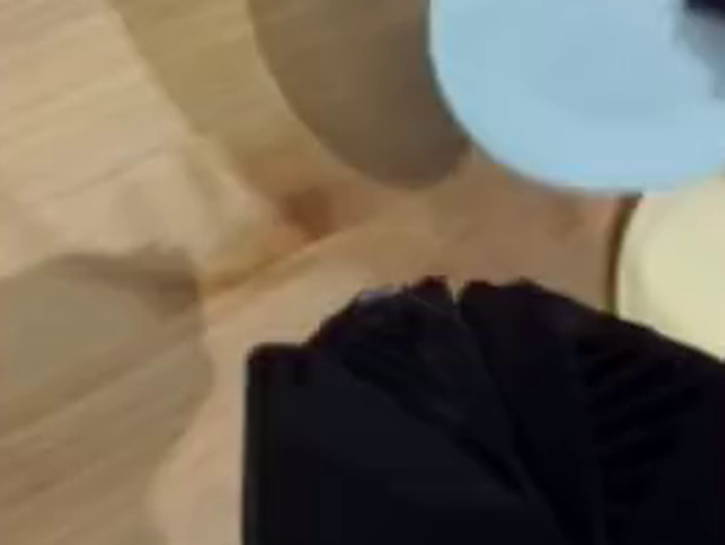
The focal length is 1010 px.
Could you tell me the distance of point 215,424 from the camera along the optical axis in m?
0.31

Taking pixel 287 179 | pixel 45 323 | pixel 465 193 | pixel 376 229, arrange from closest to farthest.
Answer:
1. pixel 45 323
2. pixel 287 179
3. pixel 376 229
4. pixel 465 193

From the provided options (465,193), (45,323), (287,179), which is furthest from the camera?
(465,193)

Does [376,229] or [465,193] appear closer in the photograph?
[376,229]

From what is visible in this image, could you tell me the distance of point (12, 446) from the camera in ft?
0.87

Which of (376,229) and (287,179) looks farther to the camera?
(376,229)

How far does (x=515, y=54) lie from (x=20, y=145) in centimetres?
13.6

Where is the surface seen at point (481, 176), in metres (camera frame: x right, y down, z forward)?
(0.044, -0.036, 0.387)

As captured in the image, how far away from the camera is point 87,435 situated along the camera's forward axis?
0.916 ft

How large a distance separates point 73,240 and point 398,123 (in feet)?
0.43

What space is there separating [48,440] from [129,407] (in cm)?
2.6

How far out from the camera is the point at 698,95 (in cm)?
29.3

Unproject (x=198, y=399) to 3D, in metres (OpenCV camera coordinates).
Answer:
(-0.050, 0.038, 0.303)

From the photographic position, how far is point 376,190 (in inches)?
13.85

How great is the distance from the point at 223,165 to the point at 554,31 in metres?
0.10

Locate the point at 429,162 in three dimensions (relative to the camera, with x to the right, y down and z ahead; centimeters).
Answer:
(2.3, -3.9, 36.8)

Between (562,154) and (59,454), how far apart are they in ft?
0.54

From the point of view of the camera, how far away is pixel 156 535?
295 millimetres

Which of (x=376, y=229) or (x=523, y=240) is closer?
(x=376, y=229)

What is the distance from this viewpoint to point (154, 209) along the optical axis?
293mm

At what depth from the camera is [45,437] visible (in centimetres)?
27.1

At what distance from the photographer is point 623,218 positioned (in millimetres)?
444

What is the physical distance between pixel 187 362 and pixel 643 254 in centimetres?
22.6
